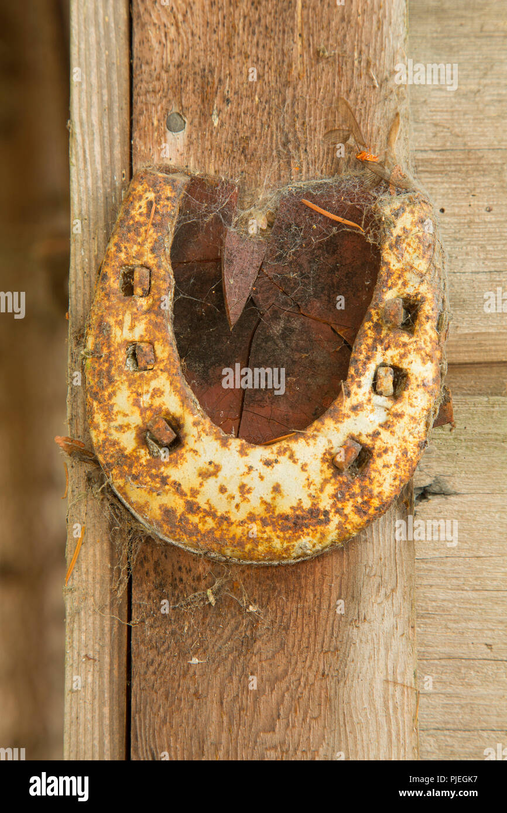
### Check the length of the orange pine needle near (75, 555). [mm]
24 mm.

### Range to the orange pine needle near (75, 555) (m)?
0.314 m.

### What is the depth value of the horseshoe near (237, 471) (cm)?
28.6 cm.

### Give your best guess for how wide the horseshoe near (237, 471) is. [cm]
12.1 cm.

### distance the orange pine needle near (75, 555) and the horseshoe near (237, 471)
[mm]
75 mm.

